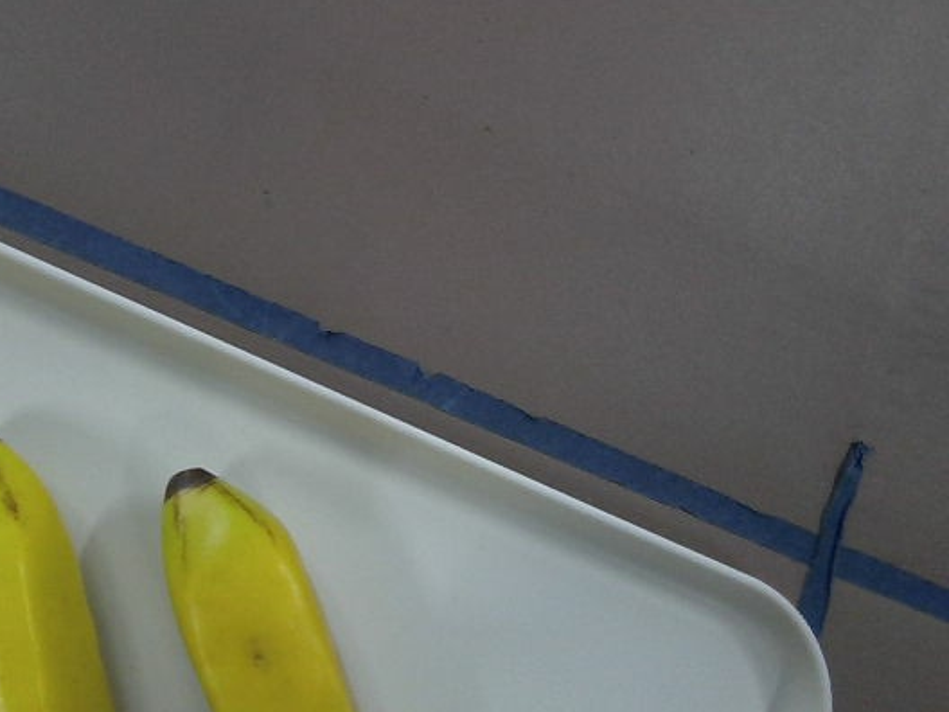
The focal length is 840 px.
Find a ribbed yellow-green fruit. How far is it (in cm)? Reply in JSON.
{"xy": [256, 633], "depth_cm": 18.8}
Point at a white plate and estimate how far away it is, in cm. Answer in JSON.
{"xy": [520, 630], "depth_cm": 22.7}
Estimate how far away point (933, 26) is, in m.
0.293
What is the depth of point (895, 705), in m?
0.246
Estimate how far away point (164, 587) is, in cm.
21.5
